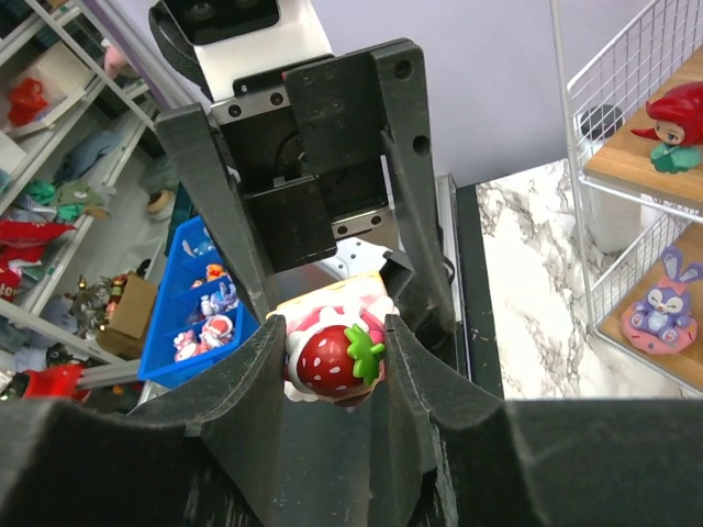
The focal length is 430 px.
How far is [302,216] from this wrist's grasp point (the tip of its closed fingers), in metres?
0.086

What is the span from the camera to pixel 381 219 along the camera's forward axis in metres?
0.235

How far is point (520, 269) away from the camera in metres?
0.564

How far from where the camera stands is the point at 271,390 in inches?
4.35

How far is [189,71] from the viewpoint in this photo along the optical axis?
0.674 ft

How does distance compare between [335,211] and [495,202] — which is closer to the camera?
[335,211]

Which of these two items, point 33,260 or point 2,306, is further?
point 33,260

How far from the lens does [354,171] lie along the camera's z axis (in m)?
0.220

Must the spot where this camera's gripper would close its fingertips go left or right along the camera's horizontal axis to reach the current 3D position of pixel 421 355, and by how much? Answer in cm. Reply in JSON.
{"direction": "right", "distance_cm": 2.2}

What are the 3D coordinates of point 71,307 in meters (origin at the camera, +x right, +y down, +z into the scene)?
(-1.287, 0.192, 1.946)

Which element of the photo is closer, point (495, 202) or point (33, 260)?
point (495, 202)

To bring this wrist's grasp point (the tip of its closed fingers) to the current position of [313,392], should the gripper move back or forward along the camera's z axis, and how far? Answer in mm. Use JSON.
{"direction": "back", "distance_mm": 23}

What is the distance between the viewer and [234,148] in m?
0.199

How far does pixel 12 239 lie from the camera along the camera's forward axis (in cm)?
159.5

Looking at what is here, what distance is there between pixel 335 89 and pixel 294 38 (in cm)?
3.0

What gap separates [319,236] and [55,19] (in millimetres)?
2399

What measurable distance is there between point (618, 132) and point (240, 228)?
0.275 m

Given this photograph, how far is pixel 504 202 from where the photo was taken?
2.097 feet

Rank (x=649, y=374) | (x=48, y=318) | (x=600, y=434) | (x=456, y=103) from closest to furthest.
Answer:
(x=600, y=434) → (x=649, y=374) → (x=456, y=103) → (x=48, y=318)

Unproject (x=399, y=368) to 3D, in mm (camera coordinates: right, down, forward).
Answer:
(10, 23, 95)

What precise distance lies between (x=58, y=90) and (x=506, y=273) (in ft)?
7.583

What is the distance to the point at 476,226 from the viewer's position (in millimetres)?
641

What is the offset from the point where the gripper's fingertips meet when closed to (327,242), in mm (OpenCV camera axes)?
(-8, -32, 82)

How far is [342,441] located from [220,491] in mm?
507

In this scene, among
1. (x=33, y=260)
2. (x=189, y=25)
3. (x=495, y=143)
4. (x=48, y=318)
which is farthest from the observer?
(x=48, y=318)

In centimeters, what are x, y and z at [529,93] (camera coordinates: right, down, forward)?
(24.2, -23.7, 58.9)

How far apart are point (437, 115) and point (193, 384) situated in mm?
616
